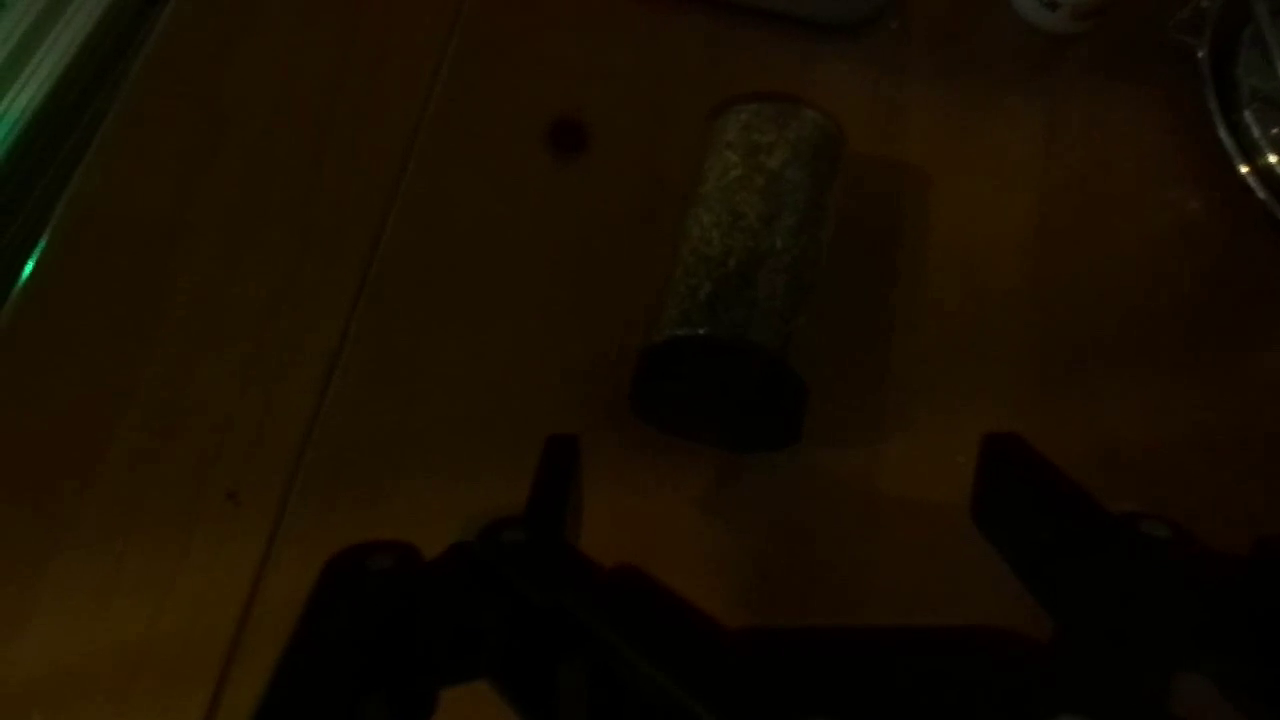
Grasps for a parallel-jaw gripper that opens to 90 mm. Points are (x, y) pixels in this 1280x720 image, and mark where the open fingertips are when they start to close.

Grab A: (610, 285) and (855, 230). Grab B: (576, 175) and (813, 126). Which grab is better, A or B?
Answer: A

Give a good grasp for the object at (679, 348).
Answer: [[625, 266], [833, 320]]

